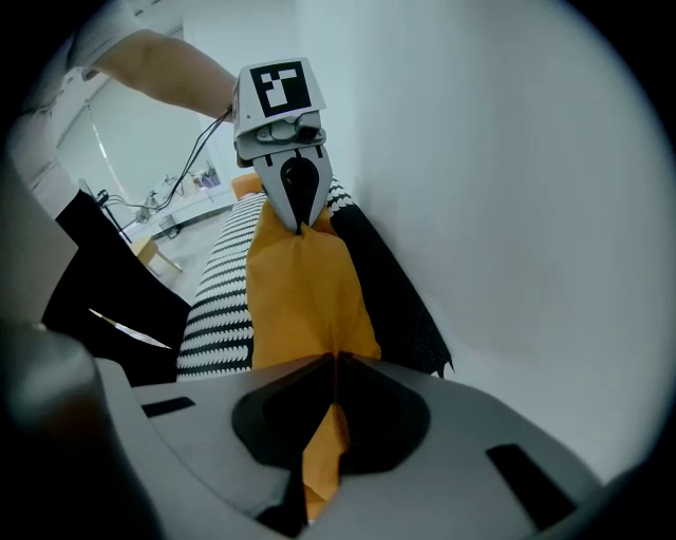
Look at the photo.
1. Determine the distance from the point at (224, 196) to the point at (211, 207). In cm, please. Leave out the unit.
21.9
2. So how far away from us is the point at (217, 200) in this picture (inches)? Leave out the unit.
66.9
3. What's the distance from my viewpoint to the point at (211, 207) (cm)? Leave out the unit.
167.6
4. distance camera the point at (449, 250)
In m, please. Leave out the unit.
0.152
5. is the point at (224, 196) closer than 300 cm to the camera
Yes.
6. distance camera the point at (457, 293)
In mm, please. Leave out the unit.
149
